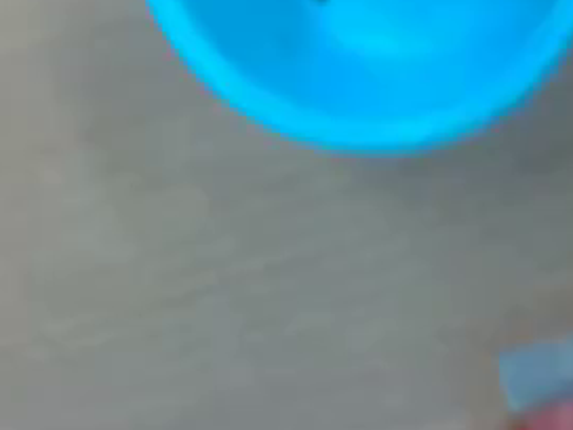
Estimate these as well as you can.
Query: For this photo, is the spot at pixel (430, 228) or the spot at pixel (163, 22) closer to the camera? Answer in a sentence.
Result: For the spot at pixel (430, 228) versus the spot at pixel (163, 22), closer to the camera is the spot at pixel (163, 22).
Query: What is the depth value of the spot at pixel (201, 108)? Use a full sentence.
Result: The distance from the camera to the spot at pixel (201, 108) comes out to 35.9 cm.
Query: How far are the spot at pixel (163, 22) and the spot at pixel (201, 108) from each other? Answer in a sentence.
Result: The distance of the spot at pixel (163, 22) from the spot at pixel (201, 108) is about 8.3 cm.
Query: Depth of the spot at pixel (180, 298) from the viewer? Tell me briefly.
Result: The spot at pixel (180, 298) sits 37.9 cm from the camera.
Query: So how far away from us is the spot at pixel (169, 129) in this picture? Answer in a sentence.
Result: The camera is separated from the spot at pixel (169, 129) by 36.3 cm.
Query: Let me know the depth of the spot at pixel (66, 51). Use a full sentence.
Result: The distance from the camera to the spot at pixel (66, 51) comes out to 36.3 cm.
